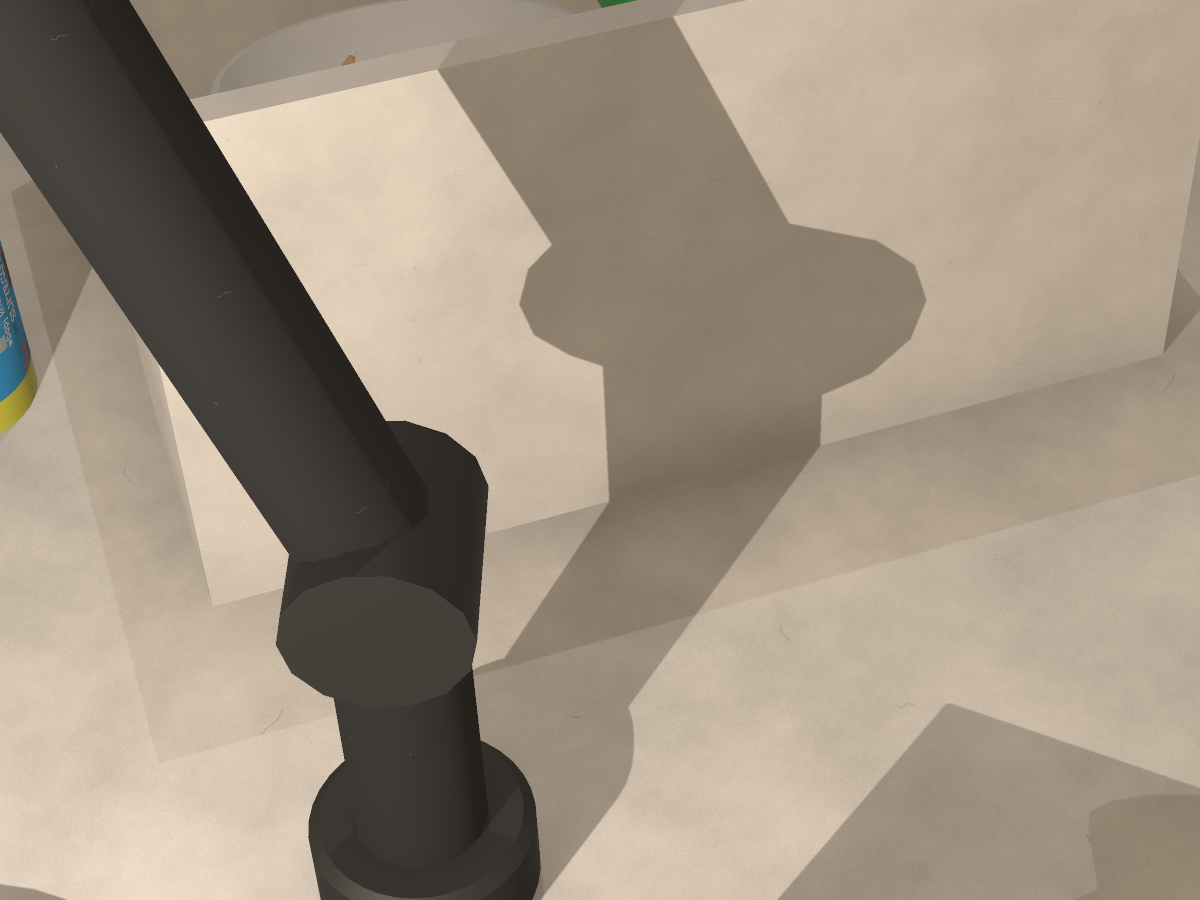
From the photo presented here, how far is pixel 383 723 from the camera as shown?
74.2cm

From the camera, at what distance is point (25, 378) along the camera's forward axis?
3.283 ft

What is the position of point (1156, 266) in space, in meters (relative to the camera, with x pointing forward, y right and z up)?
(0.969, 0.221, 0.073)

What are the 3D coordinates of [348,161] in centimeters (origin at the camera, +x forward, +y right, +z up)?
(80.6, -8.3, 9.5)

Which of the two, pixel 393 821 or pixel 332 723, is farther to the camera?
pixel 332 723

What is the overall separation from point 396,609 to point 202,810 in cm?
20.2

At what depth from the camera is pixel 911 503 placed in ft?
3.120

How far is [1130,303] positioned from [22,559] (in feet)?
1.475

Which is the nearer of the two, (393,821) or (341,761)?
(393,821)

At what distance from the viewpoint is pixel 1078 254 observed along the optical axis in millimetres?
950

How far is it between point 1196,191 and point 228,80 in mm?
426

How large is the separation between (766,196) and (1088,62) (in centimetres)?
12.7

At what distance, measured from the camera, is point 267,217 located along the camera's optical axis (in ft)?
2.661

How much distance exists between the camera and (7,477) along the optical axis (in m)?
0.980

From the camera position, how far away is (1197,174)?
1090mm

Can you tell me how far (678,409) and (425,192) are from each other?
0.521 ft

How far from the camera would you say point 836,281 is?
917 millimetres

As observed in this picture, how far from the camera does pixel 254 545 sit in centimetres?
91.1

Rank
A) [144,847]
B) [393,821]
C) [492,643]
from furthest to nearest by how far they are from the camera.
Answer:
1. [492,643]
2. [144,847]
3. [393,821]

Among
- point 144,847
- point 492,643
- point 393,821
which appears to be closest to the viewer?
point 393,821

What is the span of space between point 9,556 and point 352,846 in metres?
0.227

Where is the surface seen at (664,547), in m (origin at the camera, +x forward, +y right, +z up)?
(0.939, 0.025, -0.038)
